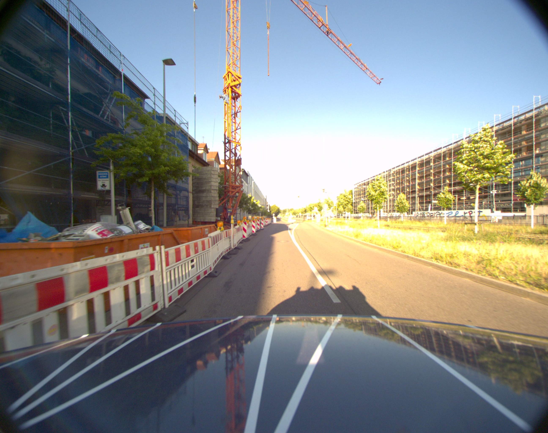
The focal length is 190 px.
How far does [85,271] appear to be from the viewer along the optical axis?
2898 millimetres

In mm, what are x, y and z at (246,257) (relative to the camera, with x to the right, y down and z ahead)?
(-1182, 1612, 8062)

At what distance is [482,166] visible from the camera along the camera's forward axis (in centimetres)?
995

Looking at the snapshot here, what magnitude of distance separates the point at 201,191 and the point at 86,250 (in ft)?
36.7

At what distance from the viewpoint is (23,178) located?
597 centimetres

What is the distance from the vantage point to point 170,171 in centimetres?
863

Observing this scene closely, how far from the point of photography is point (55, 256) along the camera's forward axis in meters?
2.50

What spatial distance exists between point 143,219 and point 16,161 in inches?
277

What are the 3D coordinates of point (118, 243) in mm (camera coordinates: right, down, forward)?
(-2909, 464, 3582)

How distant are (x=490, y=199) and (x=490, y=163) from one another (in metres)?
48.7

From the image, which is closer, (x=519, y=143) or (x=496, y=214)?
(x=496, y=214)

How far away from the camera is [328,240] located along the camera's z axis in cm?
1225

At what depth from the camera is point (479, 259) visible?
6088 mm

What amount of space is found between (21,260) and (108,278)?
147 centimetres

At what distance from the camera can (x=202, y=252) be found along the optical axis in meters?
4.70

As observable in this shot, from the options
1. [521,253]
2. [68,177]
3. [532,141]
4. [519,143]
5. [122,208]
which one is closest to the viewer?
[521,253]

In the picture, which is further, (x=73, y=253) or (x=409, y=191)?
(x=409, y=191)

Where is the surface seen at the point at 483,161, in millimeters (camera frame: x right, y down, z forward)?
(11251, -3093, 10385)

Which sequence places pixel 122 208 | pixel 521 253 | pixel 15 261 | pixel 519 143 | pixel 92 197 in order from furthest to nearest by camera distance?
pixel 519 143
pixel 122 208
pixel 92 197
pixel 521 253
pixel 15 261

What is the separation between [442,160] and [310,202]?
36.6 metres

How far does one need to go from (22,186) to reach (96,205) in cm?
323

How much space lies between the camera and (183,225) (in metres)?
19.6

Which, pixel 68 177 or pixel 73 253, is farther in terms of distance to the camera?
pixel 68 177
